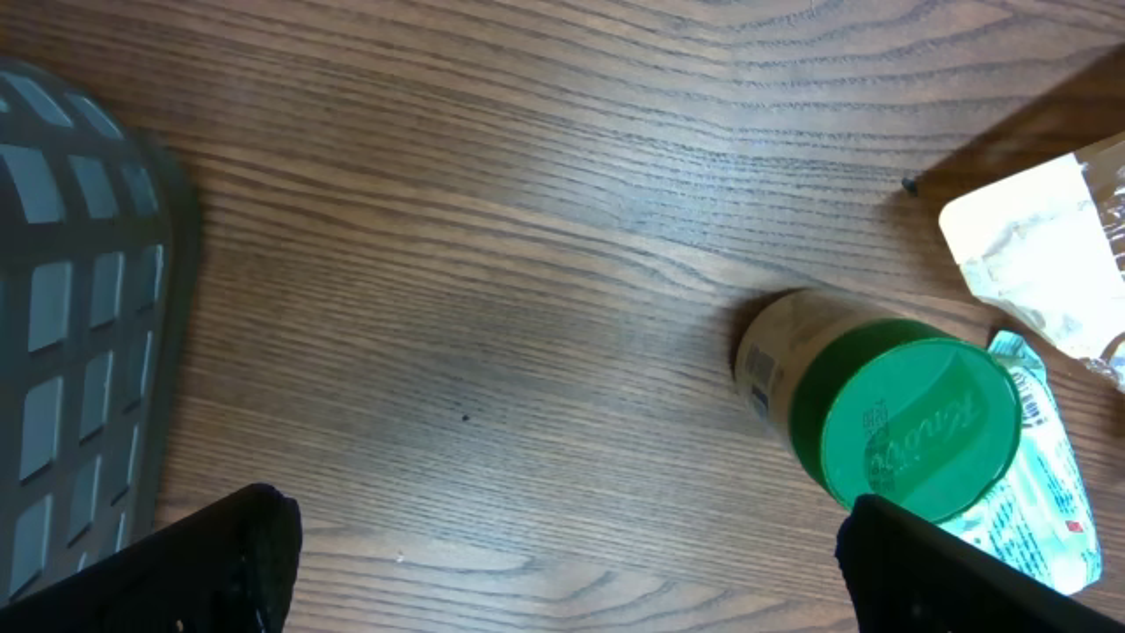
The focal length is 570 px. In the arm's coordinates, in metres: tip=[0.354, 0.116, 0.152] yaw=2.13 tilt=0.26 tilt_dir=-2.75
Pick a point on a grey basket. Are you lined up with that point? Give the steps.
Grey basket: at (95, 190)
Going straight down, the gripper lands at: (546, 323)
Gap right in the picture: about -0.128 m
Gap up in the picture: about 0.054 m
Picture right, in the arm's axes = (cos(yaw), sin(yaw)) = (cos(2.13), sin(2.13)) = (-0.531, 0.848)
Picture up, in the arm's axes = (-sin(yaw), cos(yaw)) = (-0.848, -0.531)
Move = gap right * picture right + gap up * picture up = -0.128 * (-0.531, 0.848) + 0.054 * (-0.848, -0.531) = (0.022, -0.137) m
New position = tip + move = (0.354, 0.116) + (0.022, -0.137) = (0.376, -0.021) m
Distance to move = sqrt(0.022^2 + (-0.137)^2) = 0.139 m
Lined up (within 0.02 m)? 0.139 >= 0.02, so no
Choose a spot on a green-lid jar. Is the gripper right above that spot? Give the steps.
Green-lid jar: at (888, 401)
Going straight down, the gripper lands at: (546, 323)
Gap right in the picture: about 0.105 m
Gap up in the picture: about -0.007 m
Picture right, in the arm's axes = (cos(yaw), sin(yaw)) = (cos(2.13), sin(2.13)) = (-0.531, 0.848)
Picture up, in the arm's axes = (-sin(yaw), cos(yaw)) = (-0.848, -0.531)
Move = gap right * picture right + gap up * picture up = 0.105 * (-0.531, 0.848) + (-0.007) * (-0.848, -0.531) = (-0.050, 0.093) m
New position = tip + move = (0.354, 0.116) + (-0.050, 0.093) = (0.304, 0.209) m
Distance to move = sqrt((-0.050)^2 + 0.093^2) = 0.106 m
Lined up (within 0.02 m)? 0.106 >= 0.02, so no
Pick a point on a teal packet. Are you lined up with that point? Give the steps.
Teal packet: at (1029, 521)
Going straight down, the gripper lands at: (546, 323)
Gap right in the picture: about 0.213 m
Gap up in the picture: about -0.082 m
Picture right, in the arm's axes = (cos(yaw), sin(yaw)) = (cos(2.13), sin(2.13)) = (-0.531, 0.848)
Picture up, in the arm's axes = (-sin(yaw), cos(yaw)) = (-0.848, -0.531)
Move = gap right * picture right + gap up * picture up = 0.213 * (-0.531, 0.848) + (-0.082) * (-0.848, -0.531) = (-0.044, 0.224) m
New position = tip + move = (0.354, 0.116) + (-0.044, 0.224) = (0.310, 0.340) m
Distance to move = sqrt((-0.044)^2 + 0.224^2) = 0.228 m
Lined up (within 0.02 m)? 0.228 >= 0.02, so no
